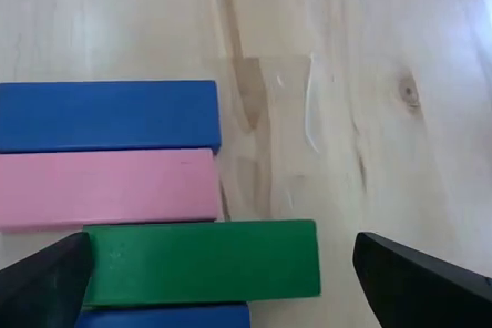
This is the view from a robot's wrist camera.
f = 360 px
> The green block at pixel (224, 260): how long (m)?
0.070
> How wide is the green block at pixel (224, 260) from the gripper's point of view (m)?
0.024
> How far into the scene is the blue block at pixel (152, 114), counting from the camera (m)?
0.121
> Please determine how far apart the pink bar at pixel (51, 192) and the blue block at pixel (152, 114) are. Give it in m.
0.041
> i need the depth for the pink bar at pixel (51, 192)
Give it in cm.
11.3
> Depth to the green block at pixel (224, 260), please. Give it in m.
0.113
